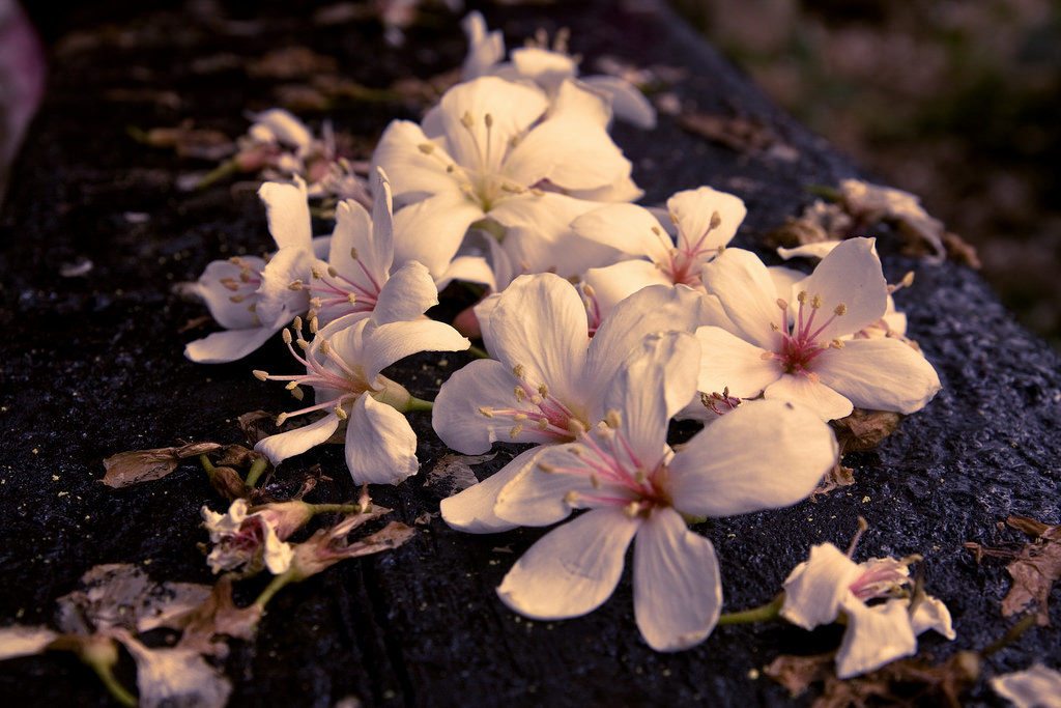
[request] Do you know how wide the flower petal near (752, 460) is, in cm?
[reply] Approximately 1.3 centimeters.
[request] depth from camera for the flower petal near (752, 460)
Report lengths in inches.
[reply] Close to 7.8 inches.
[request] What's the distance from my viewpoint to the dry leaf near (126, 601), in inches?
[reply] I'd estimate 8.2 inches.
